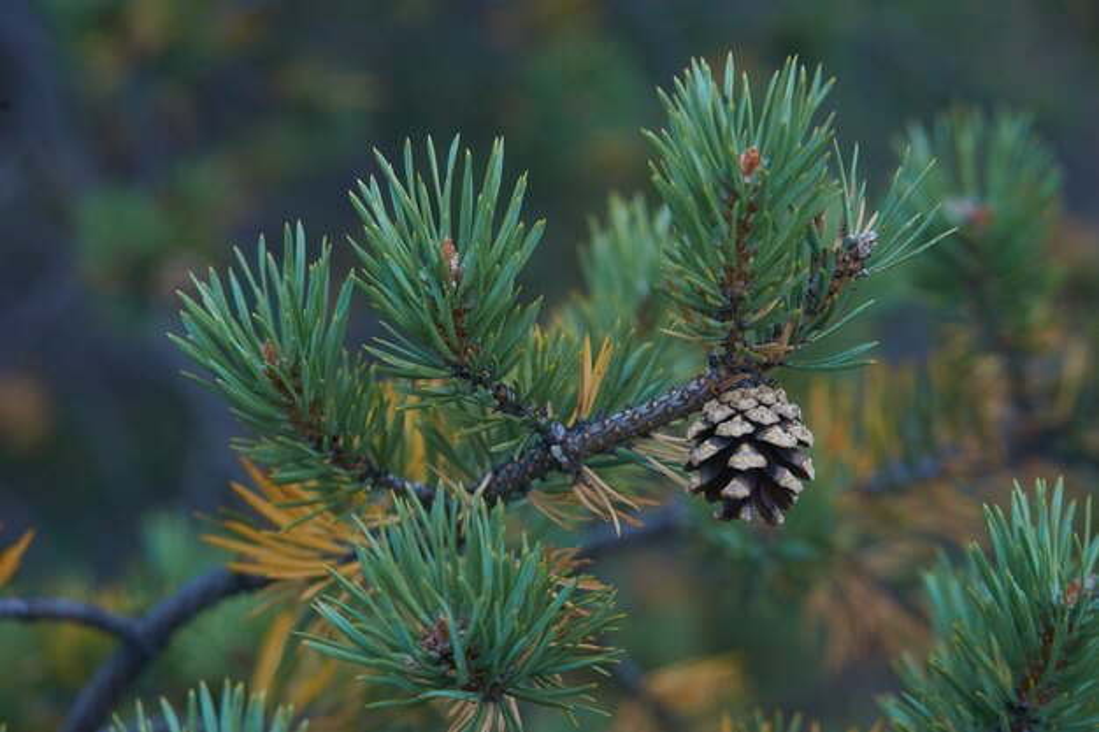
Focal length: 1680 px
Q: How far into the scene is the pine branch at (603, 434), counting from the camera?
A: Close to 19.8 in.
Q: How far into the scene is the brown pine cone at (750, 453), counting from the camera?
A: Close to 18.6 in.
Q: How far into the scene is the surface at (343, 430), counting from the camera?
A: Close to 20.4 in.
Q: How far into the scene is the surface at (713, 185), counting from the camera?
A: Close to 18.2 in.
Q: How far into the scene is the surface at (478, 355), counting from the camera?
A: Close to 19.5 in.
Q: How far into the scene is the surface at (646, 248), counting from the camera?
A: Close to 26.2 in.
